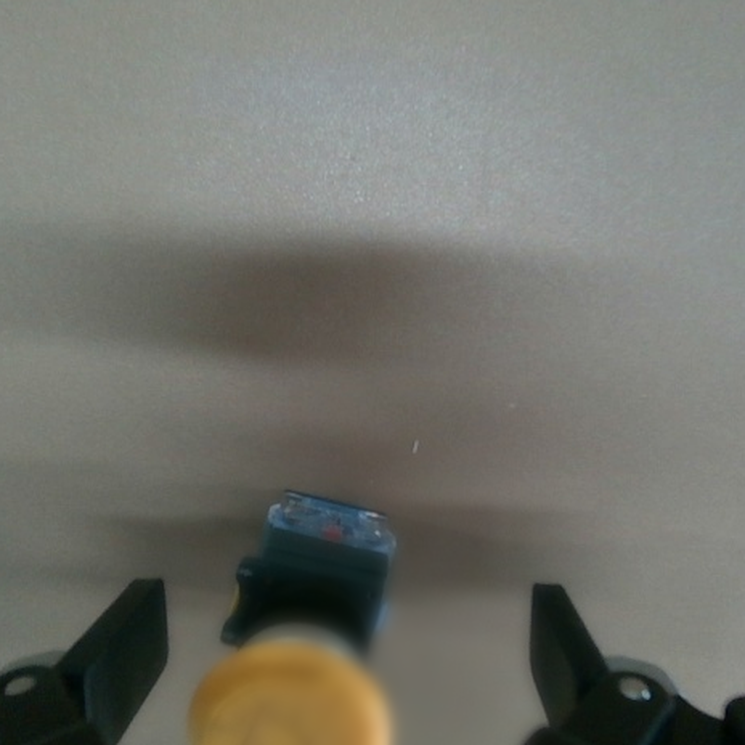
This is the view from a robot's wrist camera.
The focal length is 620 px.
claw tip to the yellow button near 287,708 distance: 5.2 centimetres
